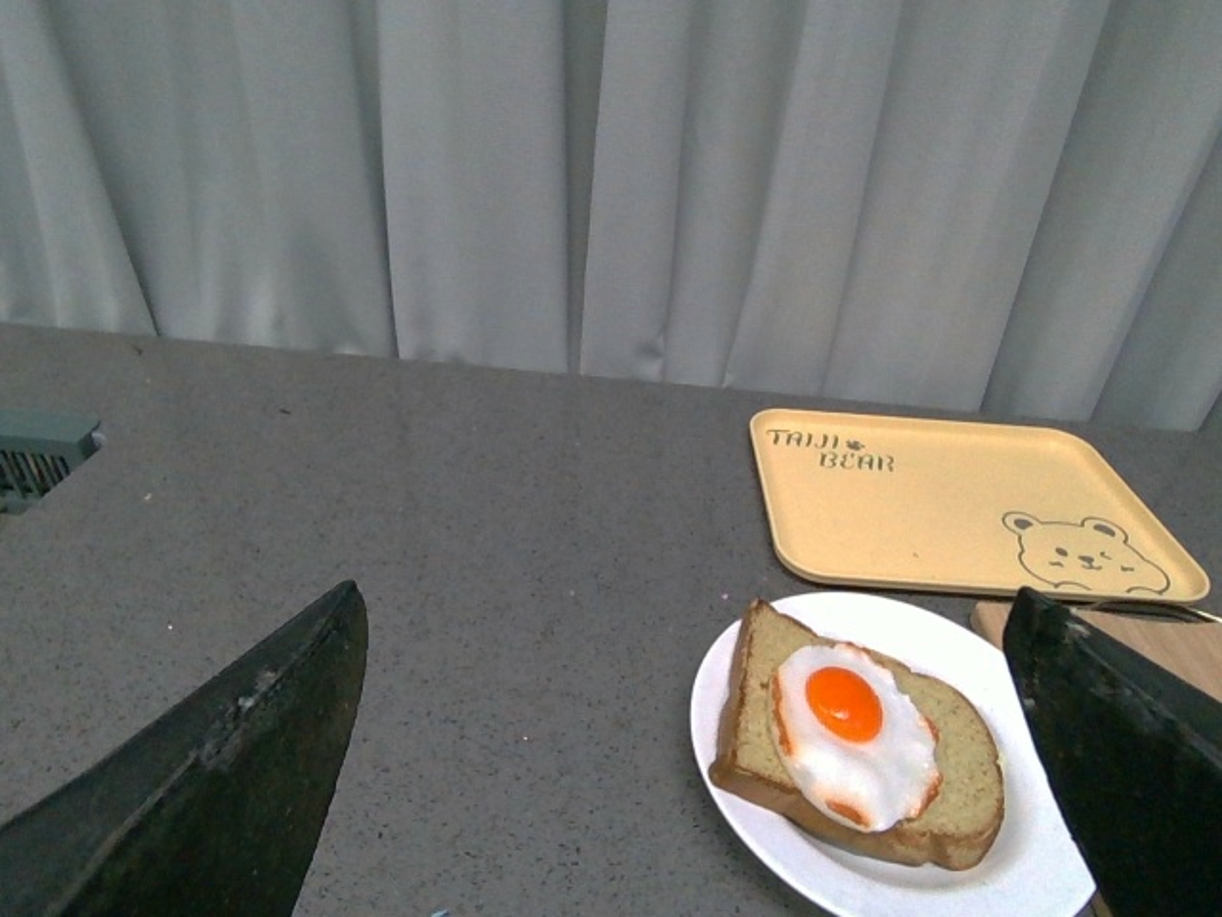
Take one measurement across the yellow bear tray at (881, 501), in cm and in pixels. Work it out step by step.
Actual size ≈ 31.5 cm
Opposite edges: (765, 493), (1157, 521)
Size in pixels = sqrt((1157 - 765)^2 + (521 - 493)^2) = 393 px
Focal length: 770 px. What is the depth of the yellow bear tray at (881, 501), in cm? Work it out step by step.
Depth = focal length * actual size / size in pixels = 770 * 31.5 / 393 = 61.7 cm
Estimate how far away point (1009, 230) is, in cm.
64.2
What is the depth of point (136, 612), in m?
0.463
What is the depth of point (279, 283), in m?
0.735
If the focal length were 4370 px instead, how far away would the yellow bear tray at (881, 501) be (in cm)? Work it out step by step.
Depth = focal length * actual size / size in pixels = 4370 * 31.5 / 393 = 350.3 cm
